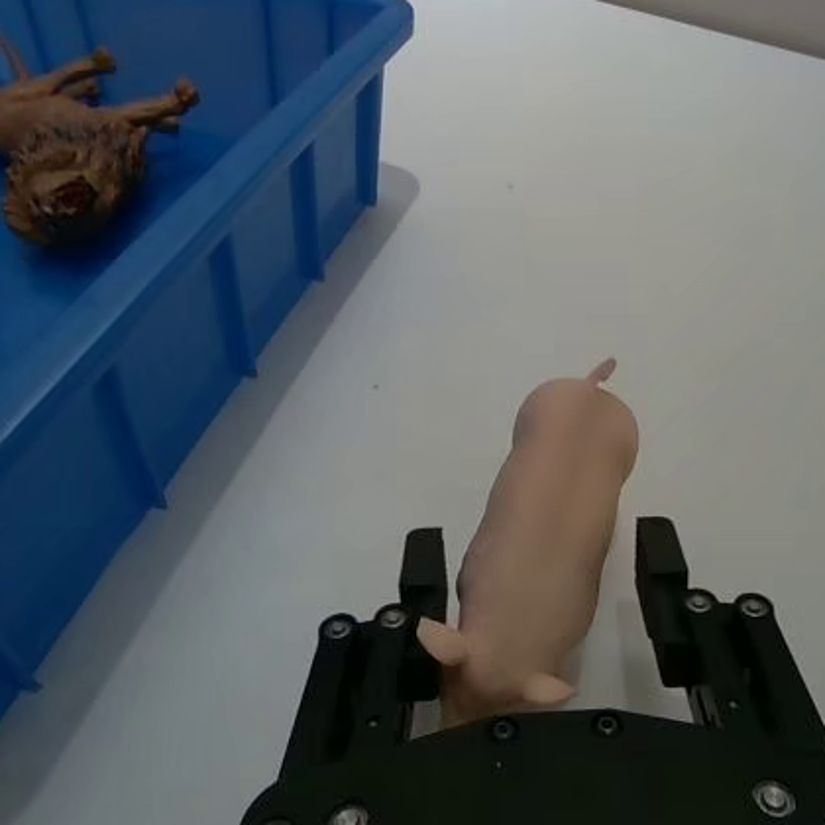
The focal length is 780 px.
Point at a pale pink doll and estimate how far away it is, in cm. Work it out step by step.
Location: (547, 523)
Opposite edges: (478, 526), (604, 562)
Size in the image = sqrt((604 - 478)^2 + (562 - 526)^2) = 131 px
True size ≈ 2.8 cm
Depth = focal length * true size / size in the image = 780 * 2.8 / 131 = 16.7 cm
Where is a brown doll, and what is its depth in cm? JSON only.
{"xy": [69, 146], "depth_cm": 23.1}
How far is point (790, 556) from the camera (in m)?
0.214
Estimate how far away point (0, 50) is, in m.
0.289
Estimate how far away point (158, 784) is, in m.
0.155
